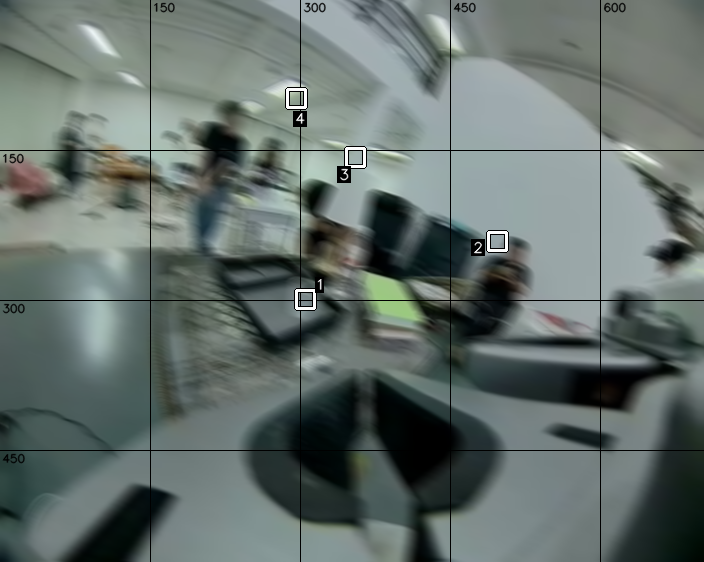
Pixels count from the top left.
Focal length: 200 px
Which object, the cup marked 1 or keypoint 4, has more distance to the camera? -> keypoint 4
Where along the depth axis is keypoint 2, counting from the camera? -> approx. 2.05 m
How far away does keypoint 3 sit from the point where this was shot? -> approx. 2.27 m
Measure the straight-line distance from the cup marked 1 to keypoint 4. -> approx. 5.05 m
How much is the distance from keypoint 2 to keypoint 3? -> approx. 2.01 m
